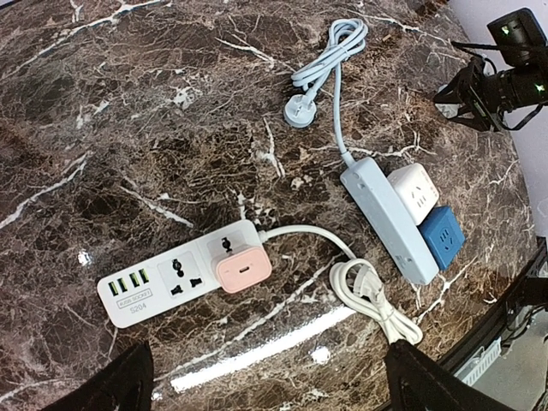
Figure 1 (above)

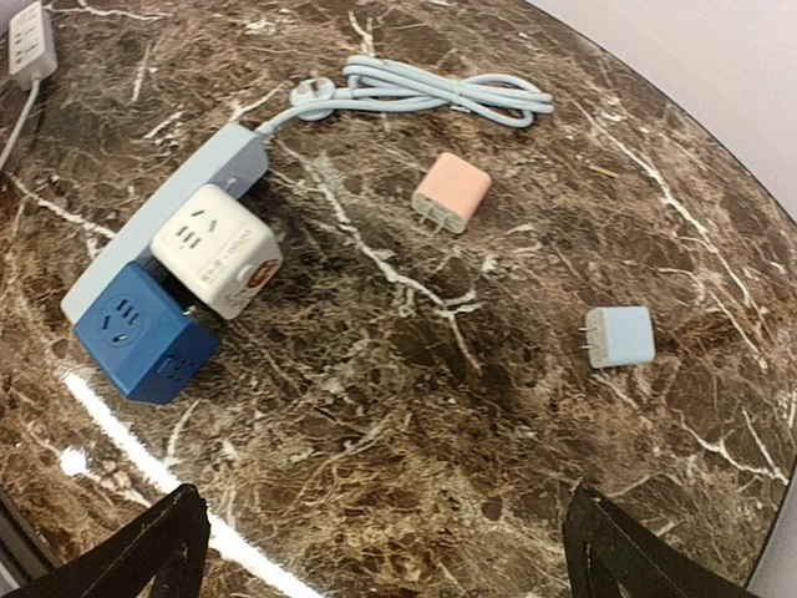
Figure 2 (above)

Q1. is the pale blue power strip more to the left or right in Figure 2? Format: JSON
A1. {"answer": "left"}

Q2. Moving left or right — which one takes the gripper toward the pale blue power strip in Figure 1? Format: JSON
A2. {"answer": "right"}

